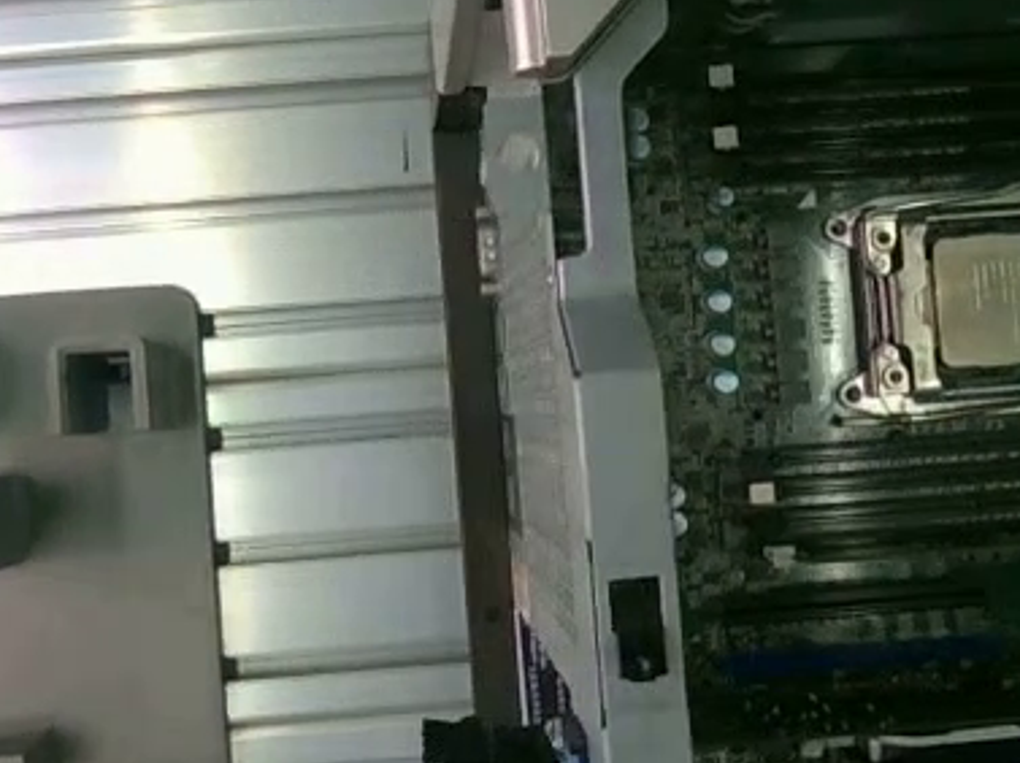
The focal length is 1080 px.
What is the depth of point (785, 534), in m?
0.350
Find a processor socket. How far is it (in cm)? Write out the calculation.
Position in the image: (978, 290)
Edge pixels: (972, 193), (989, 409)
Size in the image = √((989 − 972)² + (409 − 193)²) = 217 px
Physical size ≈ 7.3 cm
Distance from the camera = focal length × physical size / size in the image = 1080 × 7.3 / 217 = 36.3 cm
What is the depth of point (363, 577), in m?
0.371
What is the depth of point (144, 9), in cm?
37.7
